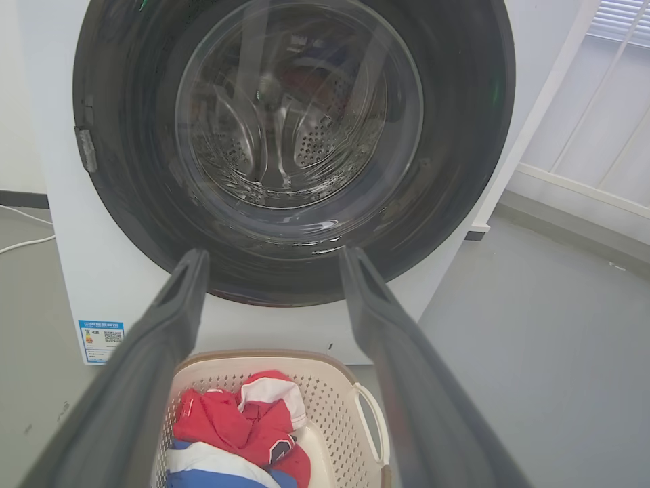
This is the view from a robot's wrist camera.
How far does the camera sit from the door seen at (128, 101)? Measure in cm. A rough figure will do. 32 centimetres.
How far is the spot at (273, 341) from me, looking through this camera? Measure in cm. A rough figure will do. 61 centimetres.
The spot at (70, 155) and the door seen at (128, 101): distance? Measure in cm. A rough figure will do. 10 centimetres.
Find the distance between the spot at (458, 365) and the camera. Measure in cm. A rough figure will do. 82 centimetres.
